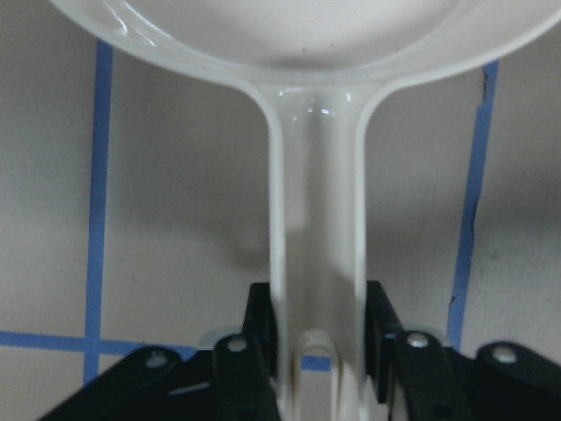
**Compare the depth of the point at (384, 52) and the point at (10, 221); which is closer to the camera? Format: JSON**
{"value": "point at (384, 52)"}

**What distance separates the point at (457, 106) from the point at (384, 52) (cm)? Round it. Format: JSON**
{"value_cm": 13}

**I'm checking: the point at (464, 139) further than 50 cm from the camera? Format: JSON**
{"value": false}

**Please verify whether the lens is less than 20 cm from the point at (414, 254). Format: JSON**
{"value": false}

